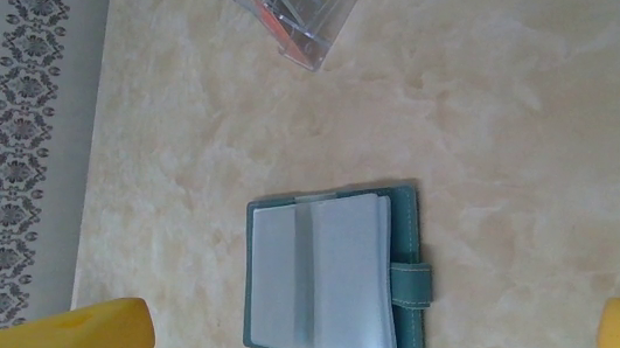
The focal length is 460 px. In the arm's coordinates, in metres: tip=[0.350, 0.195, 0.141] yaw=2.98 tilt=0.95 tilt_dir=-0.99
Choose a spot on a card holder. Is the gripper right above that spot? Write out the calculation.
Card holder: at (333, 284)
Spot straight below the gripper: (593, 278)
Gap right in the image: about -0.142 m
Gap up in the image: about -0.009 m
Image right, in the arm's axes = (cos(yaw), sin(yaw)) = (cos(2.98), sin(2.98)) = (-0.987, 0.161)
Image up, in the arm's axes = (-sin(yaw), cos(yaw)) = (-0.161, -0.987)
Move = gap right * image right + gap up * image up = -0.142 * (-0.987, 0.161) + (-0.009) * (-0.161, -0.987) = (0.142, -0.014) m
Target = tip + move = (0.350, 0.195) + (0.142, -0.014) = (0.492, 0.181) m
Distance to move = sqrt(0.142^2 + (-0.014)^2) = 0.143 m
Lined up (within 0.02 m)? 0.143 >= 0.02, so no
